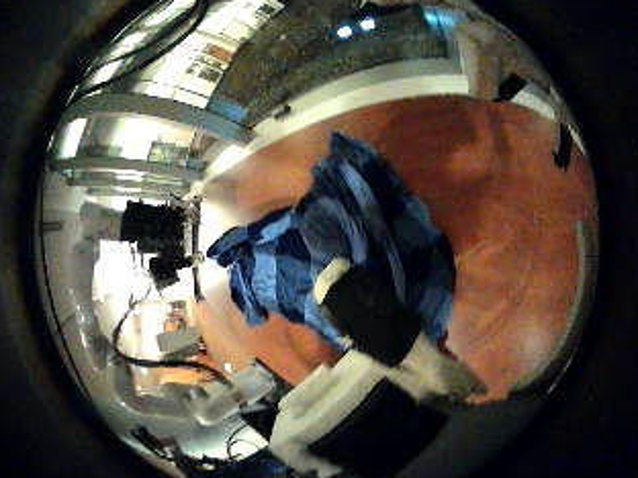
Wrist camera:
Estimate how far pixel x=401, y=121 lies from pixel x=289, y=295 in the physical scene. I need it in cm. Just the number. 33.1
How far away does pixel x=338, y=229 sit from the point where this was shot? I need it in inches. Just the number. 7.4
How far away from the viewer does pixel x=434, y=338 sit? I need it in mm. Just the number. 144
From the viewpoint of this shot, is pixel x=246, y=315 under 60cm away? Yes.
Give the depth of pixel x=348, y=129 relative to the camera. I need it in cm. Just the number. 22.2
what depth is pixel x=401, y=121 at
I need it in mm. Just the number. 172
